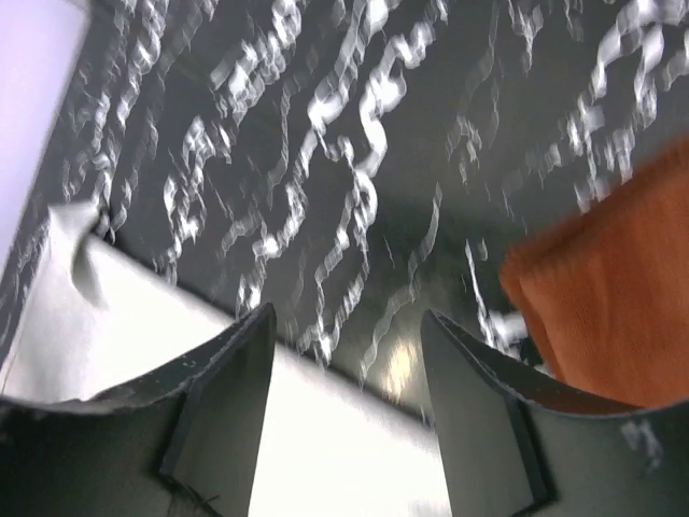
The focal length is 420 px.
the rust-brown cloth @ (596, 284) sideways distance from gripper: Right 10.8 centimetres
